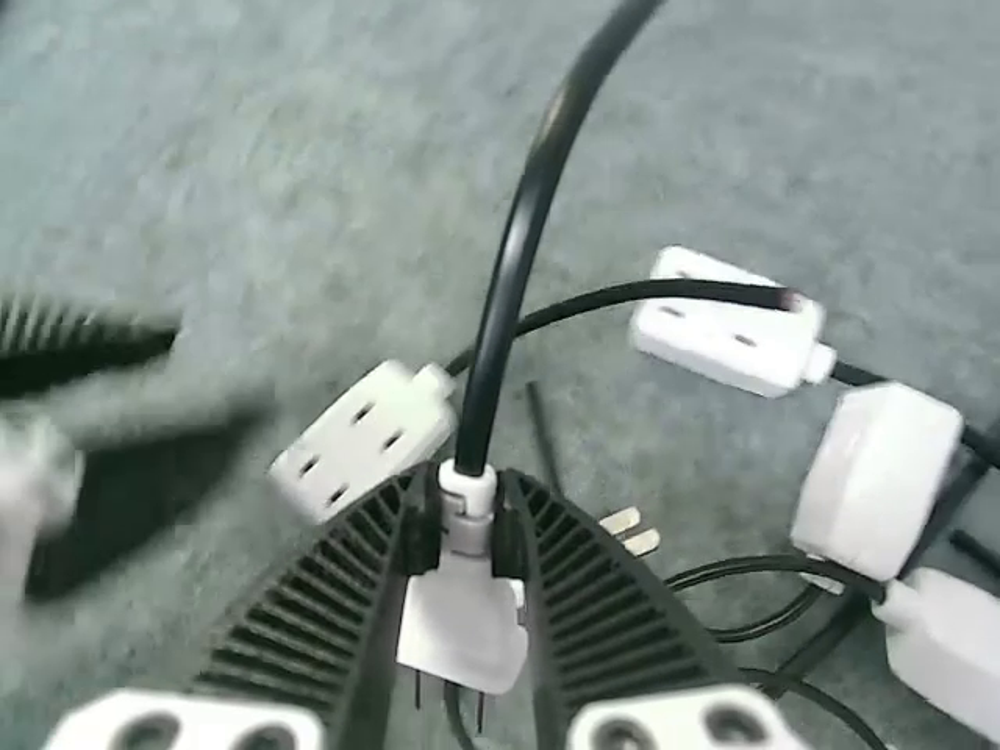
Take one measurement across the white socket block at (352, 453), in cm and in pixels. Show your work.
True size ≈ 5.7 cm
Endpoints: (294, 504), (446, 374)
Size in pixels = √((446 − 294)² + (504 − 374)²) = 200 px
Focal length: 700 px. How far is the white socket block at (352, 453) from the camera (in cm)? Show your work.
Depth = focal length × true size ÷ size in pixels = 700 × 5.7 ÷ 200 = 19.9 cm
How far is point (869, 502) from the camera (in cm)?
17.9
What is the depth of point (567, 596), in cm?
9.6
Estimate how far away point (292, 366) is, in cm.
22.3
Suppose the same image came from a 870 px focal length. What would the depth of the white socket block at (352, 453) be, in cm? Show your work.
Depth = focal length × true size ÷ size in pixels = 870 × 5.7 ÷ 200 = 24.8 cm
